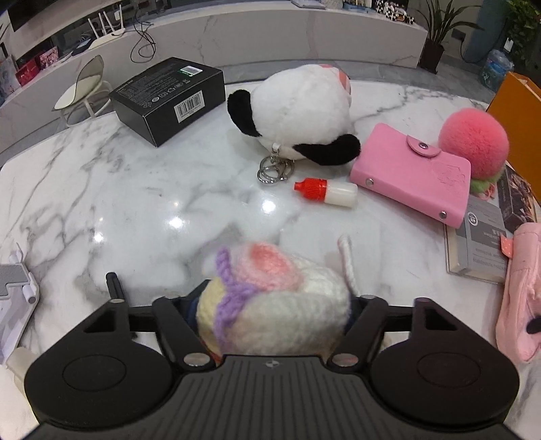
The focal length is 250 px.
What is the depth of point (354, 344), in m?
0.07
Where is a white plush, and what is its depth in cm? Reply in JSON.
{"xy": [301, 104], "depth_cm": 17.0}
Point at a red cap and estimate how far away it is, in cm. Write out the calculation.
Location: (312, 188)
Edges: (293, 186), (326, 190)
Span in pixels = √((326 − 293)² + (190 − 186)²) = 33 px
Real span ≈ 2.5 cm
Distance = focal length × real span / span in pixels = 250 × 2.5 / 33 = 18.9 cm
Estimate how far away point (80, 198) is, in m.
0.20
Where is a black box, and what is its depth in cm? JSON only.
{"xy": [162, 100], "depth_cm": 20.5}
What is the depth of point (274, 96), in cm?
17.4
